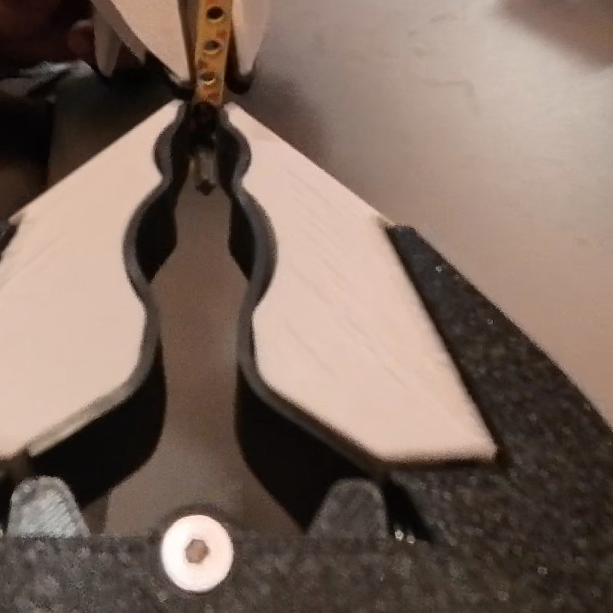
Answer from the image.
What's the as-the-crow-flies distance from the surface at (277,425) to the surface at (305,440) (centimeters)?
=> 0.4 centimeters
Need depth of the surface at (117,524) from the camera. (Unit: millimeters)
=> 188 millimeters
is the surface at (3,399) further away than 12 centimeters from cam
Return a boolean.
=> false
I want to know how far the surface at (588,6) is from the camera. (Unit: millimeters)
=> 199 millimeters
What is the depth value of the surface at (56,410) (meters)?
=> 0.068 meters
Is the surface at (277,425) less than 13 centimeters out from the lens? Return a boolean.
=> true
